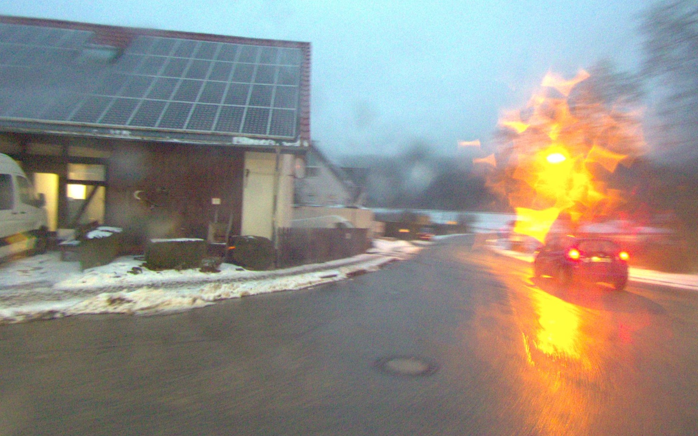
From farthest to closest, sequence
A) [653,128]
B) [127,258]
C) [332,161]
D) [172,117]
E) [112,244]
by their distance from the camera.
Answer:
[332,161] → [653,128] → [172,117] → [112,244] → [127,258]

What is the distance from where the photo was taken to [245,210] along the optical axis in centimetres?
1256

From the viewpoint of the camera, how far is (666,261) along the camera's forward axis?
56.2ft

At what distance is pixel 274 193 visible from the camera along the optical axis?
41.5ft

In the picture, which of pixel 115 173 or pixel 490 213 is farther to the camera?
pixel 490 213

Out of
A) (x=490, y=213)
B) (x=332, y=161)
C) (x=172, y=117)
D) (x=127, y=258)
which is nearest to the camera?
(x=127, y=258)

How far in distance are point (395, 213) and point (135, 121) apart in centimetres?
3168

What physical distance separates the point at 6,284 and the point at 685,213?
21.6 m

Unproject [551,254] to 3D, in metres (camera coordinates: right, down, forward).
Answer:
(5.76, 1.00, 11.59)

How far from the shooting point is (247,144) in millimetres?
12234

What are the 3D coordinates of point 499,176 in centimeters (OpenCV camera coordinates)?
(1126, -297, 3029)

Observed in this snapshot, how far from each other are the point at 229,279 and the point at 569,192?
27.8m

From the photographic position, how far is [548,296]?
9.19m

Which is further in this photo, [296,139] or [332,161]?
[332,161]

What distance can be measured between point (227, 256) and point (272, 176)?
271 centimetres

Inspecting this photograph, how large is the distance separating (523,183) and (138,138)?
24.6 meters

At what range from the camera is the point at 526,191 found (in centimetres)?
3136

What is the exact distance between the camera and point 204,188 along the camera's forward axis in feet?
40.5

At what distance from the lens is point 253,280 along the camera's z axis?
9.53 meters

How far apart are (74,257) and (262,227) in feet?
16.4

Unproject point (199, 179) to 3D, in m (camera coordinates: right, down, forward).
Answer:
(-4.60, -1.13, 12.28)

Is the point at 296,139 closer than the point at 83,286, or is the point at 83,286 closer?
the point at 83,286

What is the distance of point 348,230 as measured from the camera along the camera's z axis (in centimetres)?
1721
